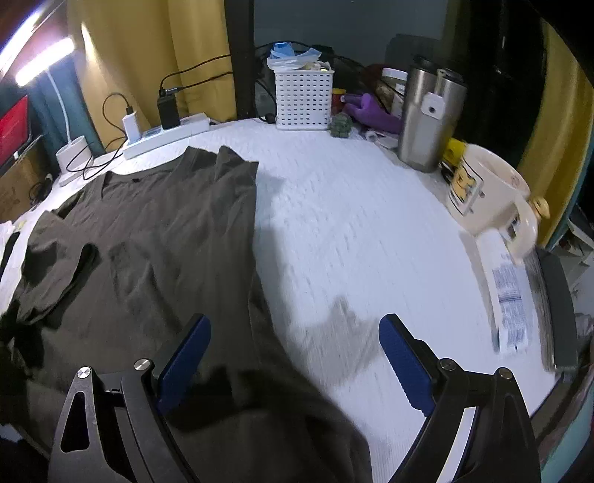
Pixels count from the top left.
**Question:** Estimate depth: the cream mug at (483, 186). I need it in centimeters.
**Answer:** 17.1 centimeters or so.

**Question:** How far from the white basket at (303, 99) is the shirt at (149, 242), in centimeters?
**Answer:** Roughly 31.8 centimeters in a straight line.

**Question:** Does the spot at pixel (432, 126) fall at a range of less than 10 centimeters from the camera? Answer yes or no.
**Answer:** no

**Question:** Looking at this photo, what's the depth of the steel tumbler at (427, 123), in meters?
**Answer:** That's 0.216 meters.

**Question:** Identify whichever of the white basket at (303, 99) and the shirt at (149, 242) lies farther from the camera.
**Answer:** The white basket is the farther one.

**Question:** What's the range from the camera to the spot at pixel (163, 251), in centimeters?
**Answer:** Close to 18.6 centimeters.

